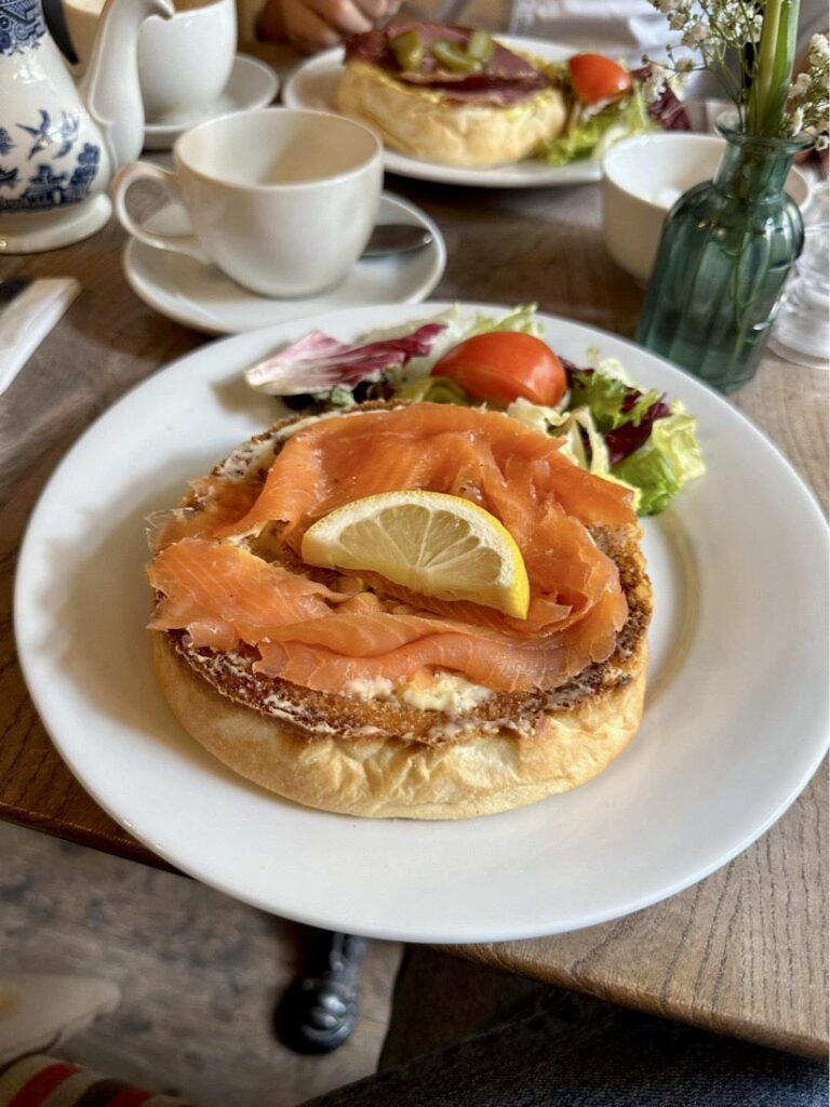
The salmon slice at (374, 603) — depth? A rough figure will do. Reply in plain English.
Estimated at 37 centimeters.
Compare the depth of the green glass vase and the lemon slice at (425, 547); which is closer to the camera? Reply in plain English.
Should be the lemon slice.
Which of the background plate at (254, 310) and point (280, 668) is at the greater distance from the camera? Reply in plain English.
I'd go with the background plate at (254, 310).
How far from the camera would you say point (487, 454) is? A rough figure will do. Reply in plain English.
Approximately 41 centimeters.
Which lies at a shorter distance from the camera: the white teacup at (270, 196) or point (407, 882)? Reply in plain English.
Point (407, 882) is the nearer one.
